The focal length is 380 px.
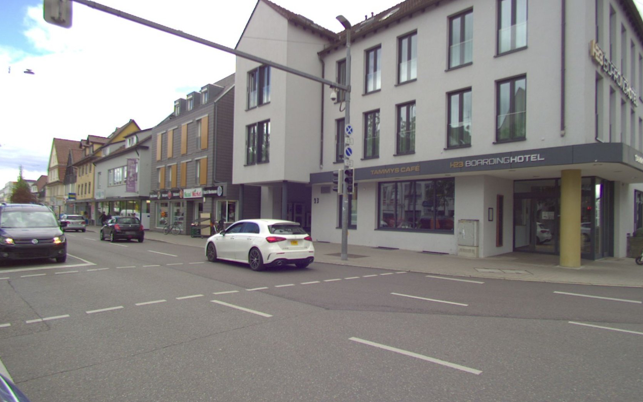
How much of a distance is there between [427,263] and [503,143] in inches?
206

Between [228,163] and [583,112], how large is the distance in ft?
66.8

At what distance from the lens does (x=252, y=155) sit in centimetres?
2318

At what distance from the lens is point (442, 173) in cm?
1502

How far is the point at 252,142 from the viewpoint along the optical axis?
917 inches

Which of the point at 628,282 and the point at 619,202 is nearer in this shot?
the point at 628,282

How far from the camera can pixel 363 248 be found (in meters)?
19.1

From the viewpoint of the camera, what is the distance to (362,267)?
12439 millimetres

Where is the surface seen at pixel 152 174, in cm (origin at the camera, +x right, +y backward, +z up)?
(-1676, -3791, 253)

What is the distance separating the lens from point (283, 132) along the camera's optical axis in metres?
20.1

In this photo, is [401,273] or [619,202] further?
[619,202]

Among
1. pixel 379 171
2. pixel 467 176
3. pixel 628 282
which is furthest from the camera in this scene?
pixel 379 171

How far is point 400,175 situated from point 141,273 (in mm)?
10803

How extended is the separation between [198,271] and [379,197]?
414 inches

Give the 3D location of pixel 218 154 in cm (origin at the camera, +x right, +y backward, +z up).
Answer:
(-698, -2601, 305)

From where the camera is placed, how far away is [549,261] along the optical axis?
1440 centimetres

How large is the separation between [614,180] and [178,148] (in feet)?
89.6

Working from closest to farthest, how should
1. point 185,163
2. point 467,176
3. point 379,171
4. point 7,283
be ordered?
point 7,283 < point 467,176 < point 379,171 < point 185,163

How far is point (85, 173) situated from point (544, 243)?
5745 centimetres

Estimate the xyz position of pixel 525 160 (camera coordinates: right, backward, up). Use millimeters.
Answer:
(6681, -12649, 1301)

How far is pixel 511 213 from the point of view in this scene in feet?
54.2

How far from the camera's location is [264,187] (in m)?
24.4

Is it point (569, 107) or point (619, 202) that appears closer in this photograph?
point (569, 107)
